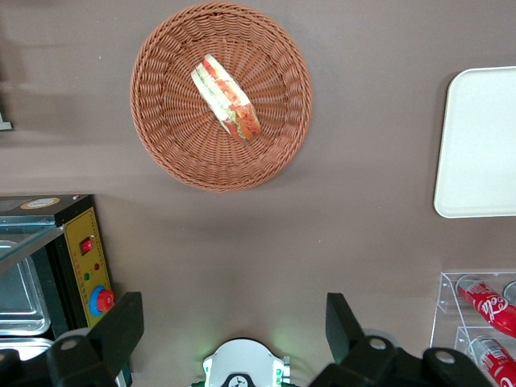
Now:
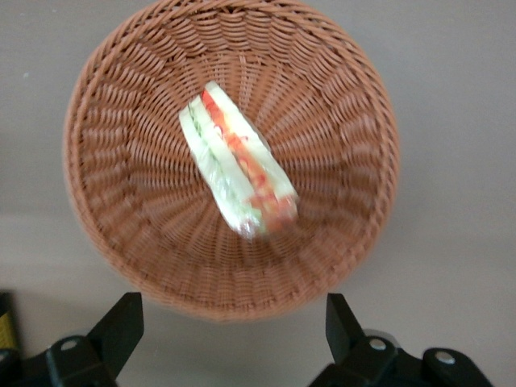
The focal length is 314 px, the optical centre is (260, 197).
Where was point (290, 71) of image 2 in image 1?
[252, 45]
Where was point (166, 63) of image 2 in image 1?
[181, 45]
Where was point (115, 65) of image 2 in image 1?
[156, 47]
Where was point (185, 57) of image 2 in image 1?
[192, 41]
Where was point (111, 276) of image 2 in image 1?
[154, 180]
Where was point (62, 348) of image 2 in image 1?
on the gripper
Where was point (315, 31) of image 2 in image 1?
[260, 22]
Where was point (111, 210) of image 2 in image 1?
[155, 132]
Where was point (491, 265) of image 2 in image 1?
[381, 157]
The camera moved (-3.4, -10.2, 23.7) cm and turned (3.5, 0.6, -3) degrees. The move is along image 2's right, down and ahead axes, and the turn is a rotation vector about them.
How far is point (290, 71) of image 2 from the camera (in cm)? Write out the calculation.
In image 1: (252, 45)
Lens distortion: small
Corrected for the turn = (252, 45) rotated by (-3.5, -0.6, 3) degrees = (256, 68)
Disparity in x = 256 - 290 = -34 px
Pixels from centre = 256 - 260 = -4 px
Depth = (focal length * move right - pixels from centre * move ahead) / disparity = (314 * (-3.4) - (-4) * 23.7) / (-34) = (-1067.6 - (-94.8)) / (-34) = -972.8 / (-34) = 28.6 cm
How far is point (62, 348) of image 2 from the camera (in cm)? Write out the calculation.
In image 1: it moves with the camera, so can't triangulate
Estimated depth: about 10.2 cm
